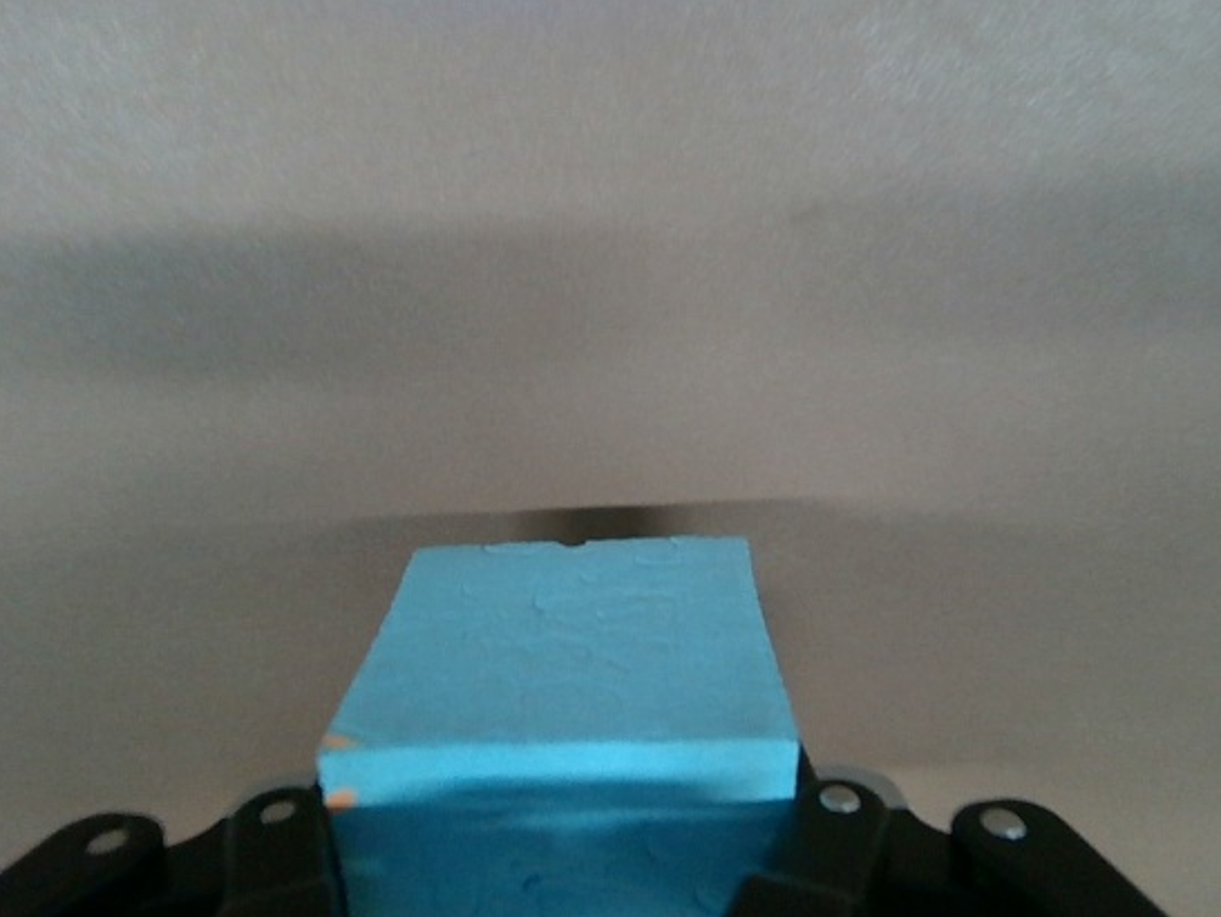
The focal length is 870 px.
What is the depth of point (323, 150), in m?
0.172
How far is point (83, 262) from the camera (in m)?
0.179
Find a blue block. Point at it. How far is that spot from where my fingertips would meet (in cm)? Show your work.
Where the fingertips would meet: at (581, 710), depth ≈ 16.4 cm
Blue block: at (560, 743), depth ≈ 10.7 cm
Forward = object depth - fingertip depth = 10.7 - 16.4 = -5.7 cm
Right of the fingertips ≈ 0.1 cm
Down from the fingertips ≈ -1.6 cm
Straight-line distance = sqrt(forward^2 + right^2 + down^2) = sqrt((-5.7)^2 + 0.1^2 + (-1.6)^2) = 5.9 cm
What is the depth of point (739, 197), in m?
0.174
